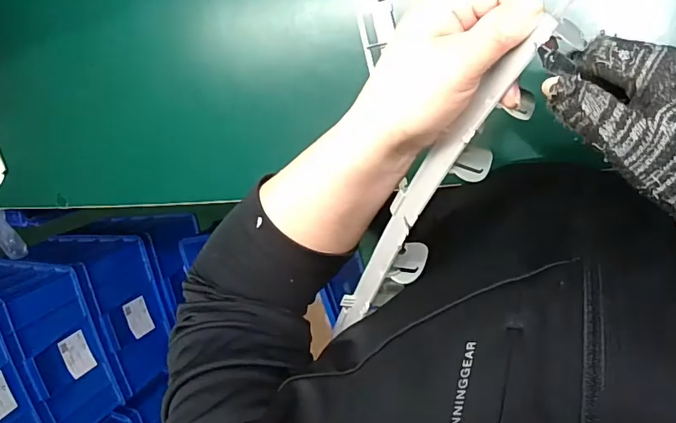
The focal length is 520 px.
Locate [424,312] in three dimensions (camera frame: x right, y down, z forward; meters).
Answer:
(0.044, 0.055, 0.271)

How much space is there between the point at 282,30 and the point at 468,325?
1.328ft

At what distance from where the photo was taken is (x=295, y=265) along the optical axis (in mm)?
334

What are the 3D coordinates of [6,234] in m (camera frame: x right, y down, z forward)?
(-0.688, 0.079, 0.898)

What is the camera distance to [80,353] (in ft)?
3.879

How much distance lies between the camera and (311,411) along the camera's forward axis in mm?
246

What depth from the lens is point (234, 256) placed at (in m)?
0.335

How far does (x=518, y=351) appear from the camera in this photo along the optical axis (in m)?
0.219

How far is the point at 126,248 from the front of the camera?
1.428 meters

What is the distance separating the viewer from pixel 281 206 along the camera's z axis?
313 mm

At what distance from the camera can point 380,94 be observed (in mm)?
256

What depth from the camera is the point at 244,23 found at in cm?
55.0

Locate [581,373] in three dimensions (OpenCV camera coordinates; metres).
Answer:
(0.103, 0.076, 0.203)
